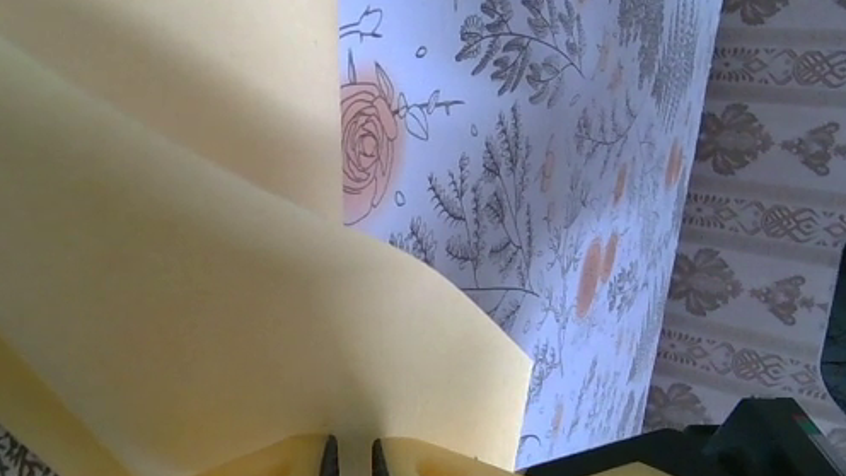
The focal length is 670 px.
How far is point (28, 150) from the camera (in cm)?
6.6
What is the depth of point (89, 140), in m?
0.07
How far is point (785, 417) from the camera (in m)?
0.14
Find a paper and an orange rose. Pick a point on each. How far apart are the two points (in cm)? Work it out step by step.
Paper: at (169, 319), depth ≈ 8.3 cm
Orange rose: at (369, 123), depth ≈ 12.3 cm
Gap across the image ≈ 4.0 cm
Depth gap = 12.3 - 8.3 = 4.0 cm
Straight-line distance = sqrt(gap across the image^2 + depth gap^2) = sqrt(4.0^2 + 4.0^2) = 5.7 cm
